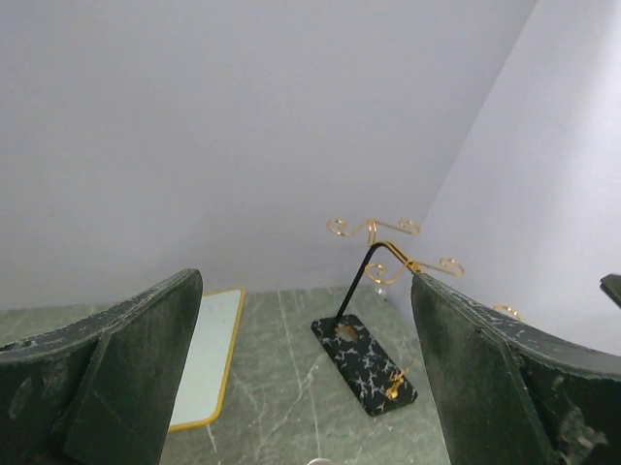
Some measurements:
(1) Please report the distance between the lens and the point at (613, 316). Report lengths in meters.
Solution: It's about 0.690 meters away.
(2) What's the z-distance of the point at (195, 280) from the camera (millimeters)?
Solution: Roughly 146 millimeters from the viewpoint.
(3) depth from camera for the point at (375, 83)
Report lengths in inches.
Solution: Its depth is about 30.6 inches.
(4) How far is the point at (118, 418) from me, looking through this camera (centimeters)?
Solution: Approximately 8.7 centimeters.
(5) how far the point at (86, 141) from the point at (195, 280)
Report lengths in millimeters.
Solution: 580 millimeters
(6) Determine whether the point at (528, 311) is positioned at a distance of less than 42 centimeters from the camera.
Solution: no
